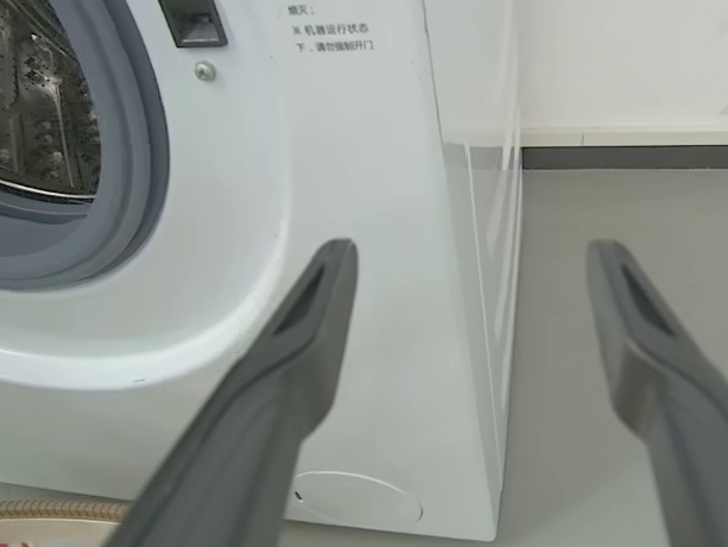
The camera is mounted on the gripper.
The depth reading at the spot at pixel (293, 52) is 222 mm.
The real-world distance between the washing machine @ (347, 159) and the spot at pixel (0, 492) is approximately 632 mm.
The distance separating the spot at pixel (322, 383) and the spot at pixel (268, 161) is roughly 206 mm.
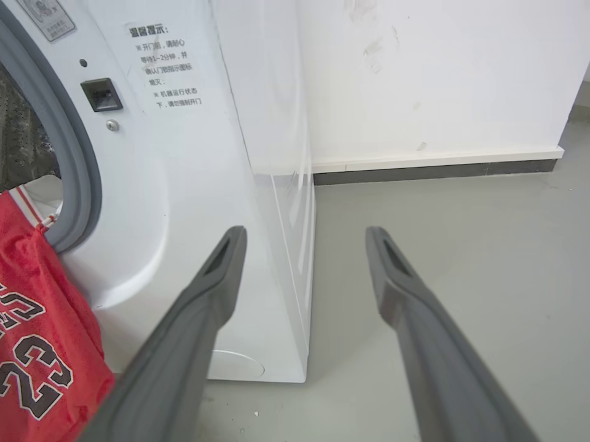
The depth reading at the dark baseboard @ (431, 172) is 870 mm.
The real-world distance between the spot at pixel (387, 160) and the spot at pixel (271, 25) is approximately 608 mm.
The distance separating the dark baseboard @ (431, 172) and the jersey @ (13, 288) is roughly 920 mm.
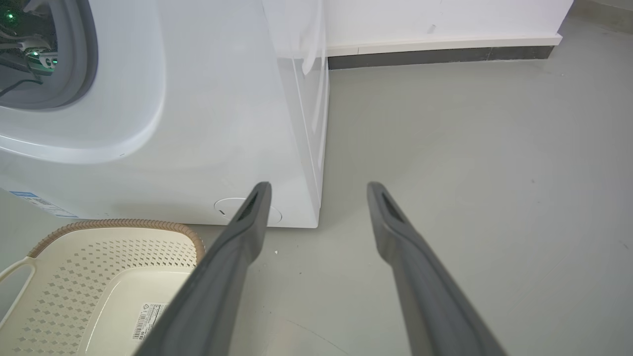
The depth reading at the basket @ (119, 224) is 370 mm.
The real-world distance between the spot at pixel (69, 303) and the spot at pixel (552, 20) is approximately 1282 mm.
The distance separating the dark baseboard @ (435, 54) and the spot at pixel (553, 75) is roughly 338 mm.
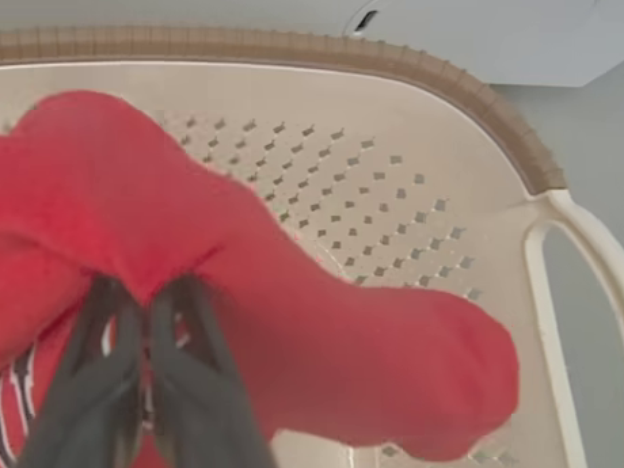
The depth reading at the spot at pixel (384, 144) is 290 mm.
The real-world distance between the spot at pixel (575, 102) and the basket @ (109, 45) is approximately 340 mm.
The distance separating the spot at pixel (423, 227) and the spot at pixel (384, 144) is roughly 42 mm.
